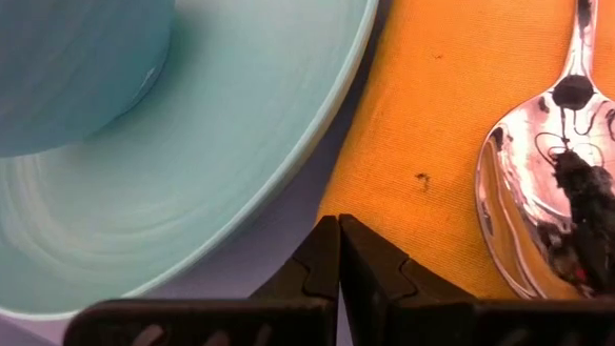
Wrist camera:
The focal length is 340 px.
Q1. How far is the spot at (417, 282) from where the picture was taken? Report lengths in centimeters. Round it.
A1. About 6 cm

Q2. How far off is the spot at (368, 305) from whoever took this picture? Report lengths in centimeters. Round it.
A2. About 7 cm

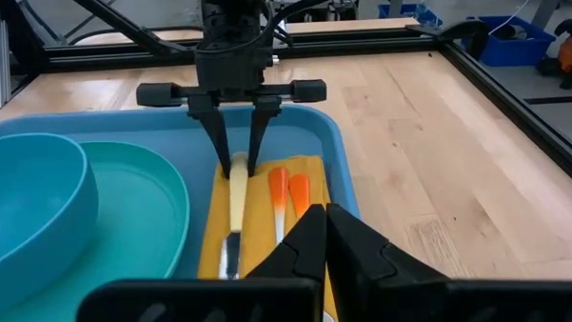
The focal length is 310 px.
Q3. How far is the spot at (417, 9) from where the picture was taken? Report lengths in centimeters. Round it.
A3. About 269 cm

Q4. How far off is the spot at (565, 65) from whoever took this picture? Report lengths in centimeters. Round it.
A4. About 199 cm

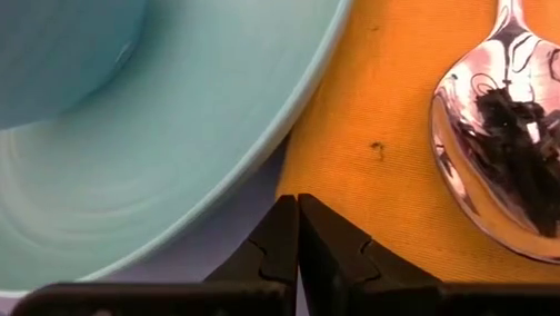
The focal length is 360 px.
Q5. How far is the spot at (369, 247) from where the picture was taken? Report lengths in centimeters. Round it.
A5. About 7 cm

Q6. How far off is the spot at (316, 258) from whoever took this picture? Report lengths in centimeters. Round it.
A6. About 8 cm

